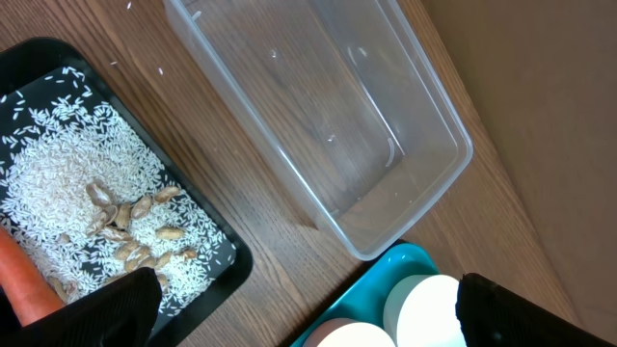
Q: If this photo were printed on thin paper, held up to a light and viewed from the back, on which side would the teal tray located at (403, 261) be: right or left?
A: Left
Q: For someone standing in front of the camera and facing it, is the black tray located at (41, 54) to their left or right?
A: Right
